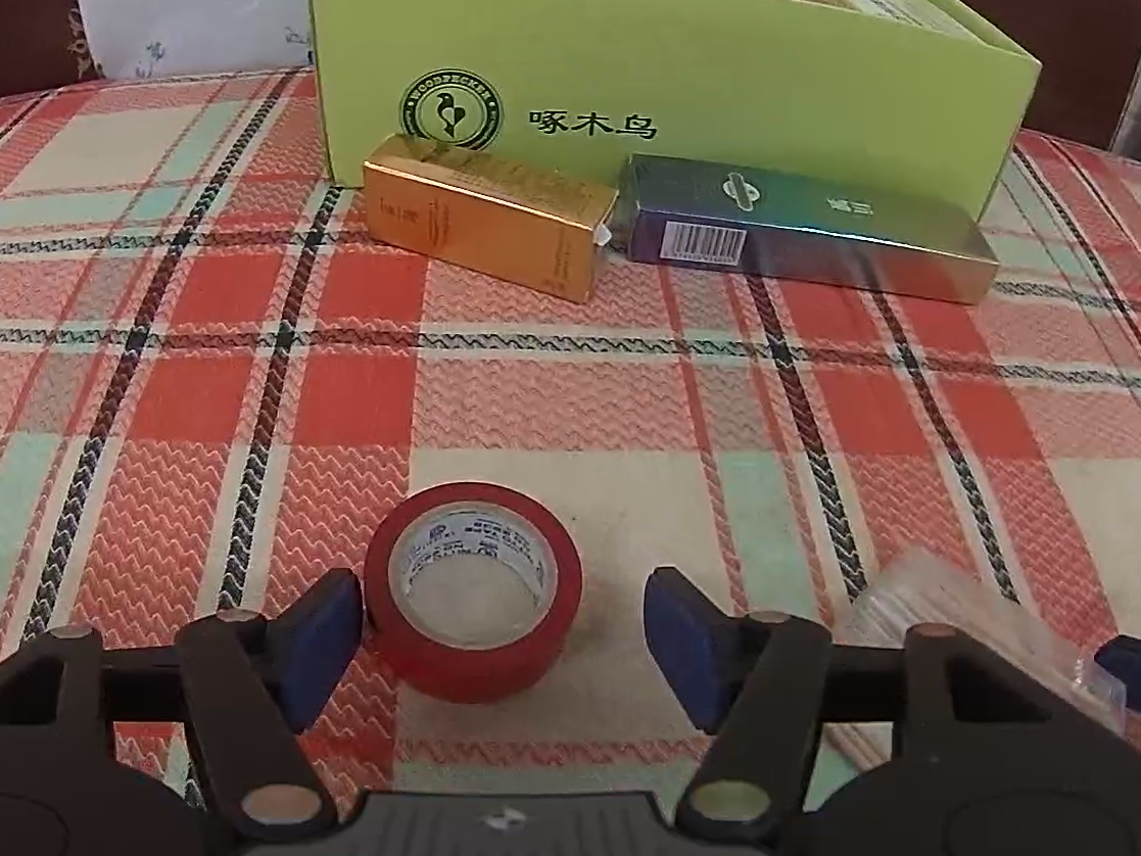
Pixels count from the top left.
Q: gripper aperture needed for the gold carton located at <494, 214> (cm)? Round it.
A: 4 centimetres
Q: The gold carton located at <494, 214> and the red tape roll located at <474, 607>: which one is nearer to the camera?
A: The red tape roll
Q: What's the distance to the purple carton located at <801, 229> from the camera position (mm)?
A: 239 millimetres
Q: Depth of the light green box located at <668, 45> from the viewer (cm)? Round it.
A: 23 centimetres
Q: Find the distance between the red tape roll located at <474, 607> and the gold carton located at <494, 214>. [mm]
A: 124 millimetres
